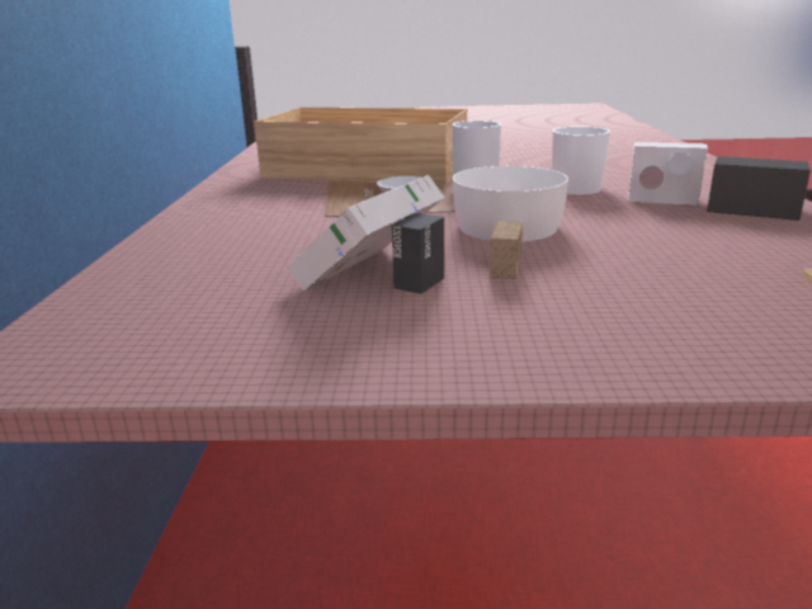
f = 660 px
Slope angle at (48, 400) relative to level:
0°
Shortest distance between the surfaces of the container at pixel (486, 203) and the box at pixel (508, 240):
2 in
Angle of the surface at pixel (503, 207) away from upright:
3°
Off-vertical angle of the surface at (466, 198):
3°
